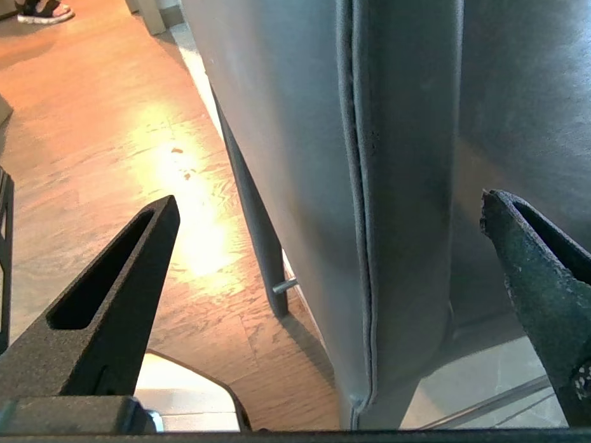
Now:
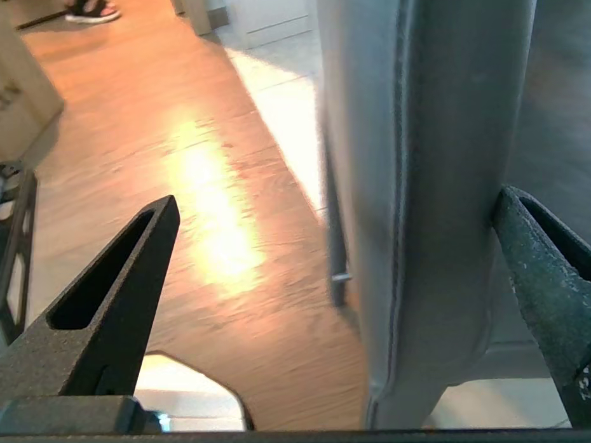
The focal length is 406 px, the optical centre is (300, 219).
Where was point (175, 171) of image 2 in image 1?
[123, 178]
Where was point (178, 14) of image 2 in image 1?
[133, 12]
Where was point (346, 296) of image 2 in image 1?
[288, 305]
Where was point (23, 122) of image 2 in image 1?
out of view
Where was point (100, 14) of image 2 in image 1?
[52, 14]
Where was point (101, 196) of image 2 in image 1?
[48, 207]
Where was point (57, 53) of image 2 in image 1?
[6, 57]
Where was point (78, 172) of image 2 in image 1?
[24, 183]
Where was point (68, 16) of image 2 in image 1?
[19, 17]
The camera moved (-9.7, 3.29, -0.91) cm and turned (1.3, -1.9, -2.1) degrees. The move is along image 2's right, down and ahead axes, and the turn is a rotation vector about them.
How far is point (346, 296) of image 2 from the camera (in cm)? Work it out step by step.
Match in image 1: (288, 305)
Lens distortion: small
Corrected for the turn = (288, 305) rotated by (-1.3, 1.9, 2.1) degrees = (298, 314)
Parallax in x = 298 - 346 = -48 px
Pixels from centre = 298 - 300 = -2 px
Depth = (focal length × move right - pixels from centre × move ahead) / parallax = (406 × (-9.7) - (-2) × (-0.91)) / (-48) = (-3938.2 - 1.82) / (-48) = -3940.02 / (-48) = 82.1 cm
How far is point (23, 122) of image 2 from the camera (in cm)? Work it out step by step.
Match in image 1: out of view, so can't triangulate
Depth ≈ 130.3 cm
